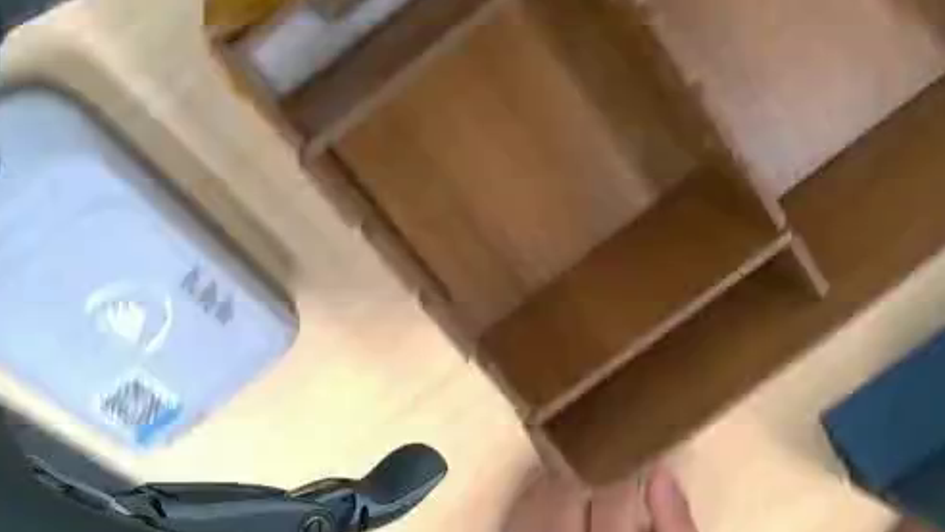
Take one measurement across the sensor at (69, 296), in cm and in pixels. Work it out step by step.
Actual size ≈ 8.3 cm
Edges: (0, 369), (170, 192)
Size in pixels = √((170 - 0)² + (369 - 192)²) = 245 px
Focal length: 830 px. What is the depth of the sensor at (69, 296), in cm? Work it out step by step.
Depth = focal length · actual size / size in pixels = 830 · 8.3 / 245 = 28.1 cm
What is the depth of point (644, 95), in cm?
30.5
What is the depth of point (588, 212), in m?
0.315
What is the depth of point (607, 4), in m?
0.276
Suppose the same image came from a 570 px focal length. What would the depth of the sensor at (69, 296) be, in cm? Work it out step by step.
Depth = focal length · actual size / size in pixels = 570 · 8.3 / 245 = 19.3 cm
